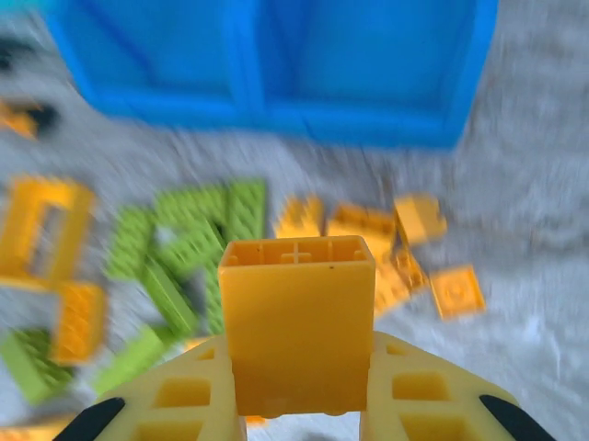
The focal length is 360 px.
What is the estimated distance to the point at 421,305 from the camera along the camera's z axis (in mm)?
272

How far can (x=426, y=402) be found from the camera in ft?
0.197

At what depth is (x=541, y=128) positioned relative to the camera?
285mm

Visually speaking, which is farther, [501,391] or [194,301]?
[194,301]

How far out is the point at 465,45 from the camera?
0.667ft

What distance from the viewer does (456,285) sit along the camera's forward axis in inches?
10.21

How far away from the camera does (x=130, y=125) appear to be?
1.183ft

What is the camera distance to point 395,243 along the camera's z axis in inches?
10.94

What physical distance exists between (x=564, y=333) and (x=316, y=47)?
0.308 meters

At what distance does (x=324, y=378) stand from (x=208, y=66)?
0.346m

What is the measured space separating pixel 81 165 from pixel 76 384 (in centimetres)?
20.6

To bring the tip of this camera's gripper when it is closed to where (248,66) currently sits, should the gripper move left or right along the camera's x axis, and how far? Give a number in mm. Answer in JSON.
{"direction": "left", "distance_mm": 33}

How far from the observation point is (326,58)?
331 mm

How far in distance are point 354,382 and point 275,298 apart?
0.073ft

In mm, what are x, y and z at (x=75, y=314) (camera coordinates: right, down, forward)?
(-186, 79, 300)

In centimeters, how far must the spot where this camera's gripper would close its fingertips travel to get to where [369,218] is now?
19.1

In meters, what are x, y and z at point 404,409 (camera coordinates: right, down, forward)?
(0.018, 0.031, 0.059)

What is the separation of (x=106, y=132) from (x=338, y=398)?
372 millimetres

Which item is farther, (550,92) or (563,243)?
(550,92)

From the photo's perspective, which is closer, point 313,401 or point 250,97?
point 313,401

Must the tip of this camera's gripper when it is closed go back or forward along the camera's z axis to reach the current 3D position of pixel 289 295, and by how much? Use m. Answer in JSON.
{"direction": "back", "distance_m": 0.019}

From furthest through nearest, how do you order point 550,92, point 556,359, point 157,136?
1. point 157,136
2. point 550,92
3. point 556,359

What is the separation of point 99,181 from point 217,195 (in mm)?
138

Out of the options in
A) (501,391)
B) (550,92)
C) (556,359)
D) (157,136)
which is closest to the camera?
(501,391)

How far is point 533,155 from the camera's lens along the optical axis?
0.922 ft

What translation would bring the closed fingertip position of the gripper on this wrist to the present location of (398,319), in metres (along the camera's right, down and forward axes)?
(0.077, 0.039, 0.179)

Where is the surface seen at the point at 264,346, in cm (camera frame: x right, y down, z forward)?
(-0.7, 2.7, 7.7)
